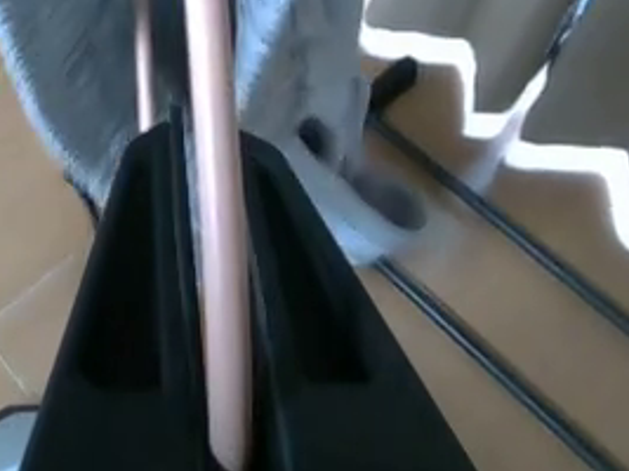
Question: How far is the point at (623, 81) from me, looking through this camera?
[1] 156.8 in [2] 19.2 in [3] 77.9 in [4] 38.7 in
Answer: 4

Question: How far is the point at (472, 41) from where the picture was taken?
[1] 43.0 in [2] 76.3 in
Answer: 1

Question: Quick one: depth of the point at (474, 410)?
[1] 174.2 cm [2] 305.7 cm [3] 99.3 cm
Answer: 3

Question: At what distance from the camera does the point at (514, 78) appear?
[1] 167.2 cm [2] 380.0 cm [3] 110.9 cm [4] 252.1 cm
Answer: 3

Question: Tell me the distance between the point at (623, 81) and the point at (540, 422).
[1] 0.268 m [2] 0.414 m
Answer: 2

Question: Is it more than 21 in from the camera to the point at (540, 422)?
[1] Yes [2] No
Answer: 1

